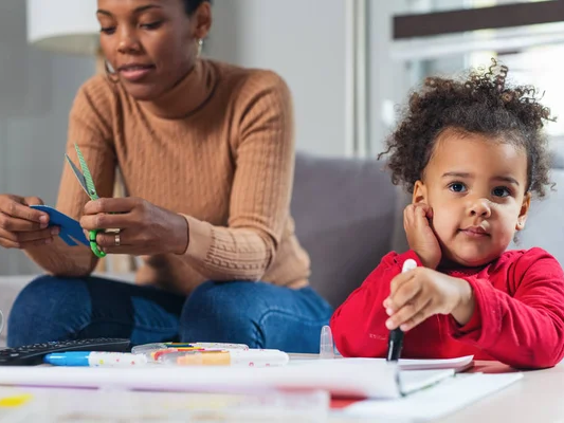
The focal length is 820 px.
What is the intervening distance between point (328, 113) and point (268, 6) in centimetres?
42

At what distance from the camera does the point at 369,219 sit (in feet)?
5.79

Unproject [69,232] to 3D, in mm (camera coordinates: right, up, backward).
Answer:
(-305, -30, -1169)

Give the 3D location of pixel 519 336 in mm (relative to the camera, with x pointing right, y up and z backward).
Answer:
(236, -125, -813)

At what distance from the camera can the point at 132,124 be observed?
152cm

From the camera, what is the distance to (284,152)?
4.82 ft

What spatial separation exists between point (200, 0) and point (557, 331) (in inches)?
35.7

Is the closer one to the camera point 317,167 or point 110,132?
point 110,132

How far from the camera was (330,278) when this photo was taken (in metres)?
1.74

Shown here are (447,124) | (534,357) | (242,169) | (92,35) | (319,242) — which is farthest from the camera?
(92,35)

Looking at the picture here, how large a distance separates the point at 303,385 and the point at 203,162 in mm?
924

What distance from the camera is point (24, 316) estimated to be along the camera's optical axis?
4.23ft

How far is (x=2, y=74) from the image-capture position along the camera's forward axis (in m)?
2.52

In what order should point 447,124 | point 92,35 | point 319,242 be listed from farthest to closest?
point 92,35 → point 319,242 → point 447,124

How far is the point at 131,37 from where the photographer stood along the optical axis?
136 cm

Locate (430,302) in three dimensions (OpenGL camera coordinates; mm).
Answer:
(131, -81, -721)

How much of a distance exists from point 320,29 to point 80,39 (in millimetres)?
725

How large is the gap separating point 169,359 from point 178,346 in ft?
0.32

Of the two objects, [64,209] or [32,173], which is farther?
[32,173]

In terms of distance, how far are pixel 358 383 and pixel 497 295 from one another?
0.82ft

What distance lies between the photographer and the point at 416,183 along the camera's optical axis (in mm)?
1024

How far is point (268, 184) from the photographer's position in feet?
4.67
